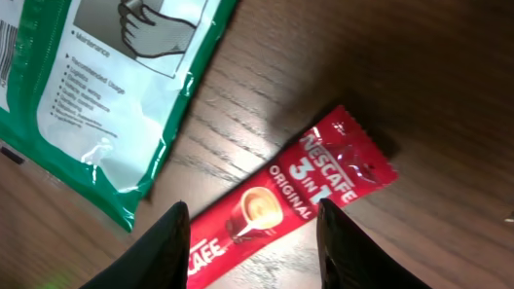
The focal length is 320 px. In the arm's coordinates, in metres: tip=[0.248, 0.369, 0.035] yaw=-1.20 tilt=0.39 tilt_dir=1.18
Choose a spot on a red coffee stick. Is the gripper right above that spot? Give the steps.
Red coffee stick: at (332, 166)
Spot straight below the gripper: (272, 188)
Error right in the image ≈ 0.023 m
Error up in the image ≈ 0.010 m
Image right, in the arm's axes = (cos(yaw), sin(yaw)) = (cos(-1.20), sin(-1.20)) = (0.362, -0.932)
Image up, in the arm's axes = (-sin(yaw), cos(yaw)) = (0.932, 0.362)
Move = error right · image right + error up · image up = 0.023 · (0.362, -0.932) + 0.010 · (0.932, 0.362) = (0.018, -0.018) m
Target = tip + move = (0.248, 0.369) + (0.018, -0.018) = (0.266, 0.351) m
Distance to move = √(0.018² + (-0.018)²) = 0.025 m
Lined up (within 0.02 m)? 0.025 ≥ 0.02, so no
